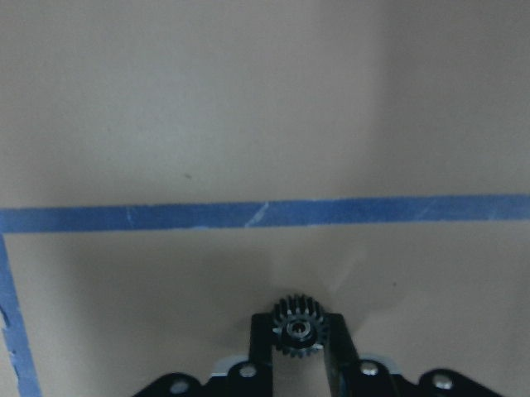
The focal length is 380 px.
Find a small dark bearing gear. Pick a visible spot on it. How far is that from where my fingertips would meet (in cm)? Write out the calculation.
Where the fingertips would meet: at (297, 337), depth: about 16.0 cm
Small dark bearing gear: at (301, 326), depth: about 14.5 cm
Ahead = object depth - fingertip depth = 14.5 - 16.0 = -1.5 cm
Right of the fingertips: about 0.0 cm
Down from the fingertips: about -1.0 cm
Straight-line distance = sqrt(ahead^2 + right^2 + down^2) = sqrt((-1.5)^2 + 0.0^2 + (-1.0)^2) = 1.8 cm
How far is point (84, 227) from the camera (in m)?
0.145
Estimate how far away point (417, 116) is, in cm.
13.2
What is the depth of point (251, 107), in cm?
13.1
